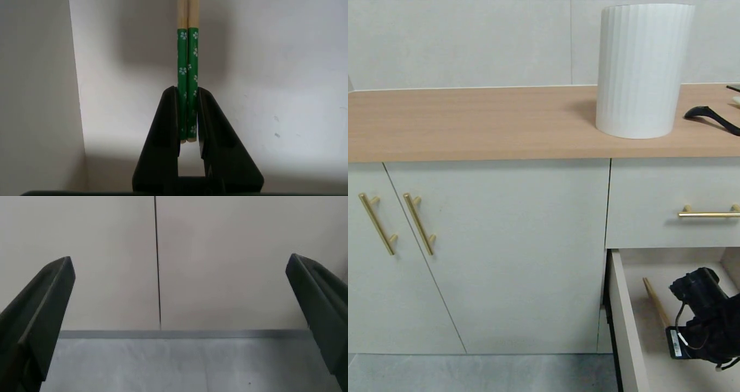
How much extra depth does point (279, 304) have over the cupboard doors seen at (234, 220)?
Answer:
Point (279, 304) is farther by 18.5cm.
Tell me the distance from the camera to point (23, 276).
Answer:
63.3cm, roughly.
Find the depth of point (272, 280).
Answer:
67.4cm or so.
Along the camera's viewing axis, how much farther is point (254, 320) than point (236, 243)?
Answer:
Roughly 19.2cm farther from the camera.
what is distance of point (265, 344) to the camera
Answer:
That's 90.9cm.
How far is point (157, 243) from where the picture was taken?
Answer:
Looks like 58.4cm.
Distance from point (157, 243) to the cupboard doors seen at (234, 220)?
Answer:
Roughly 15.6cm in a straight line.
